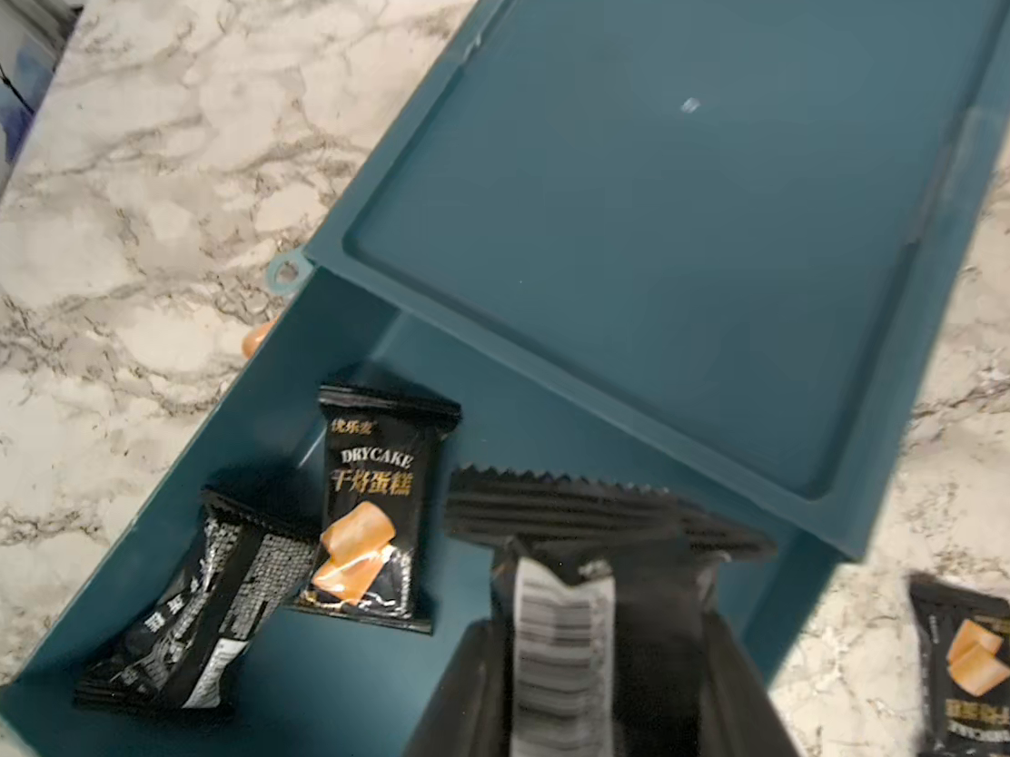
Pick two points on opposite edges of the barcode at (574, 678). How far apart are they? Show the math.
Real span ≈ 1.3 cm
Edges: (513, 678), (612, 678)
Span in pixels = 612 - 513 = 99 px
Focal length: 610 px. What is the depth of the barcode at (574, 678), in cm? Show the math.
Depth = focal length · real span / span in pixels = 610 · 1.3 / 99 = 8.0 cm
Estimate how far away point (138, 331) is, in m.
0.459
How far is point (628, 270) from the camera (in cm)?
18.7
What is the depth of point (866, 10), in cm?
20.9
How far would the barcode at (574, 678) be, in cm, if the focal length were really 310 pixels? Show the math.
Depth = focal length · real span / span in pixels = 310 · 1.3 / 99 = 4.1 cm
